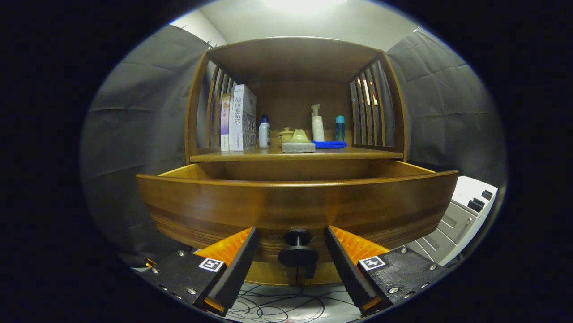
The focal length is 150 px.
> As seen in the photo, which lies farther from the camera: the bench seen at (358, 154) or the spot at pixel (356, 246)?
bench seen at (358, 154)
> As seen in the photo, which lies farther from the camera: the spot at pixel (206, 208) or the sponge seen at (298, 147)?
sponge seen at (298, 147)
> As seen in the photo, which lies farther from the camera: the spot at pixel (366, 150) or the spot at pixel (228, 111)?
spot at pixel (228, 111)
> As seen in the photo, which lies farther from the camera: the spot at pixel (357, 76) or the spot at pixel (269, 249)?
spot at pixel (357, 76)
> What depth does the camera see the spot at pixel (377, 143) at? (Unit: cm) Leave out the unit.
42.4
